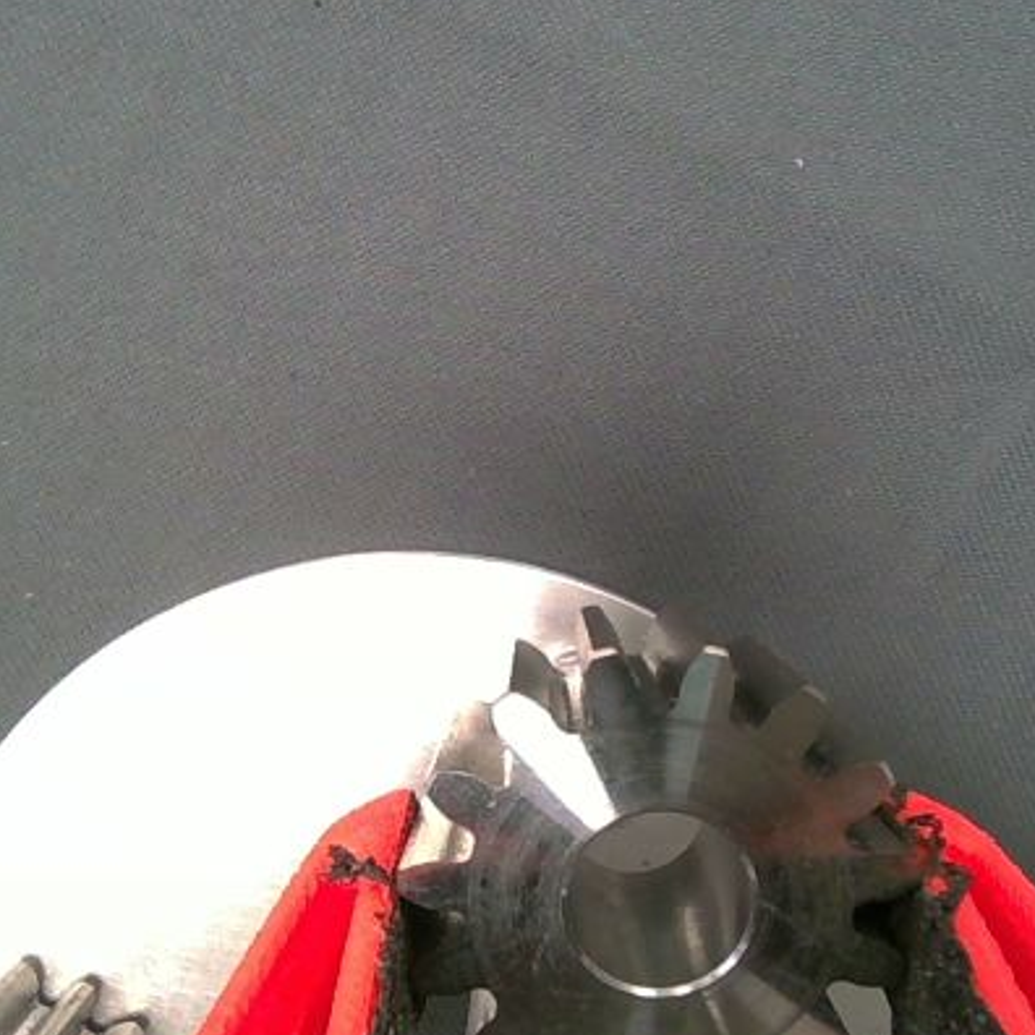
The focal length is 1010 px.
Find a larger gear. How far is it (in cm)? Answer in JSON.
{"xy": [665, 879], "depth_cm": 8.0}
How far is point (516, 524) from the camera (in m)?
0.133
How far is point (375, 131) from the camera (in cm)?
12.7
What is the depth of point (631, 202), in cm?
13.1
